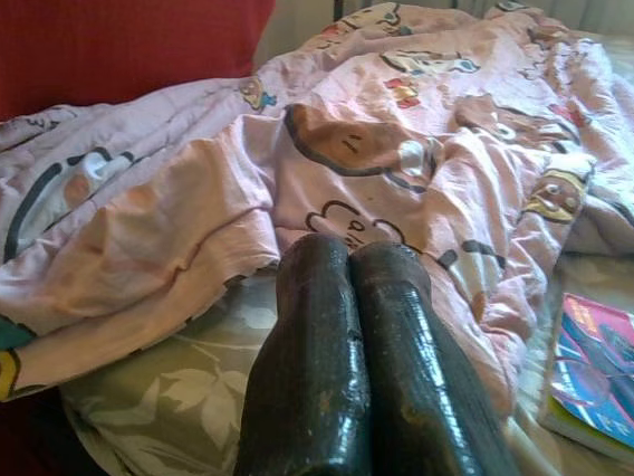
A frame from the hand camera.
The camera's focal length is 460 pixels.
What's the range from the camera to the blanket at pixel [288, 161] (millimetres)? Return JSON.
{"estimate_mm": 451}

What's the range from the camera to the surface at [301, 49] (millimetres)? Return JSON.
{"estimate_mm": 926}

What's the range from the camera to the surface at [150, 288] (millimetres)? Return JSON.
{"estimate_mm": 375}

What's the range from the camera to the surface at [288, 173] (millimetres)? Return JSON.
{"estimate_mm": 447}

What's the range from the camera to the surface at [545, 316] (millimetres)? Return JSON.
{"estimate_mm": 402}

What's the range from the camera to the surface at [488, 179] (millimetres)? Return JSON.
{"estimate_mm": 424}

